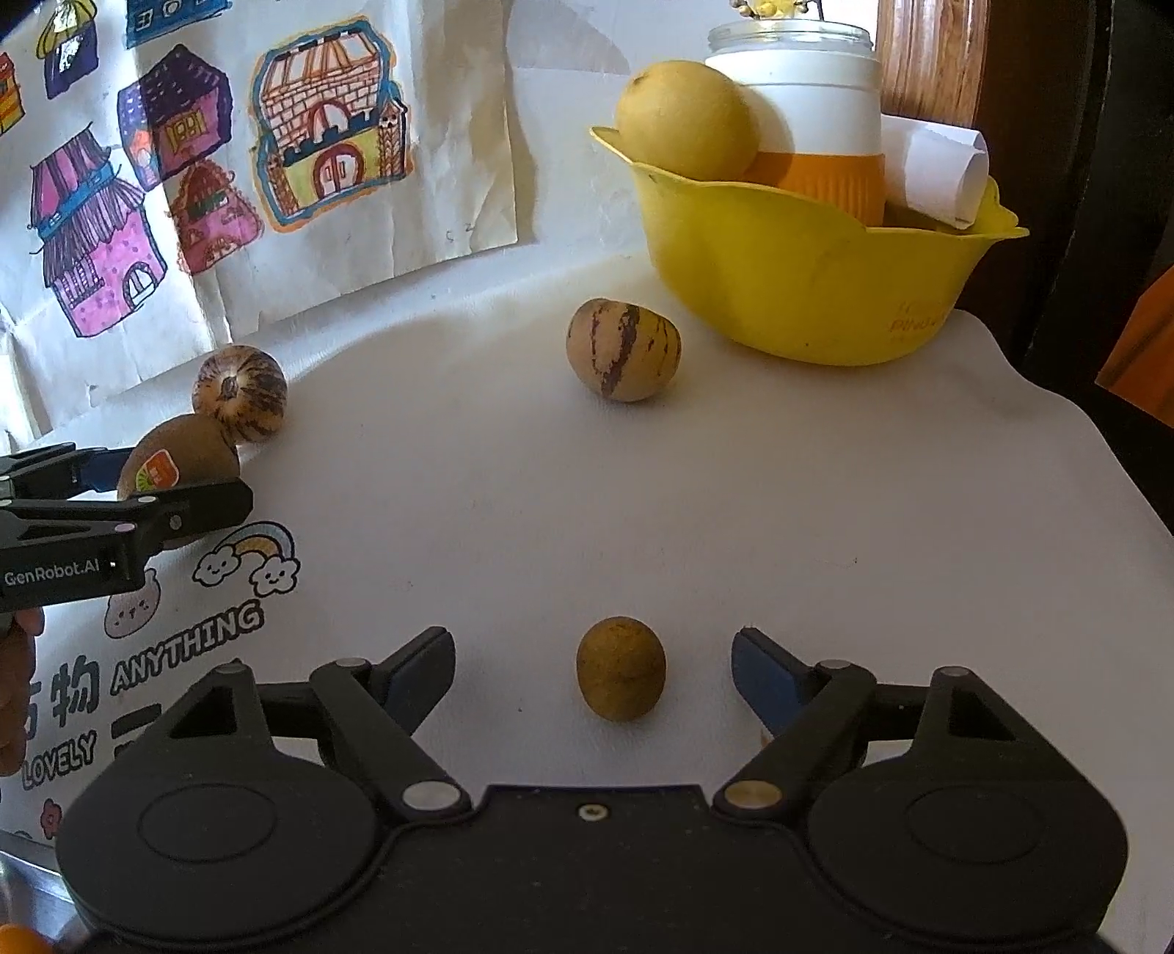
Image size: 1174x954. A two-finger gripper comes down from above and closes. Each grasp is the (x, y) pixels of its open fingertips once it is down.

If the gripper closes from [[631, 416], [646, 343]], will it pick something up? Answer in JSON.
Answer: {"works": true}

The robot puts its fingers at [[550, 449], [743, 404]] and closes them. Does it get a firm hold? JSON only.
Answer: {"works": false, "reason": "misses"}

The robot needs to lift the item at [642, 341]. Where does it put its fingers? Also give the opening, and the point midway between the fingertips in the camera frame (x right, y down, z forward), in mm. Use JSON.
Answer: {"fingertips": [[537, 358], [712, 390]], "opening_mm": 81, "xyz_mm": [12, -58, 235]}

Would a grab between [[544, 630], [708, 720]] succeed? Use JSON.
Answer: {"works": true}

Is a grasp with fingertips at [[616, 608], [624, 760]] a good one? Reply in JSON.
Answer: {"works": true}

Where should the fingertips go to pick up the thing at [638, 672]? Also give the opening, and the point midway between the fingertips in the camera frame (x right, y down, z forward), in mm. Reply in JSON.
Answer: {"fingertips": [[545, 680], [697, 677]], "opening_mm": 45, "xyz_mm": [8, 51, 157]}

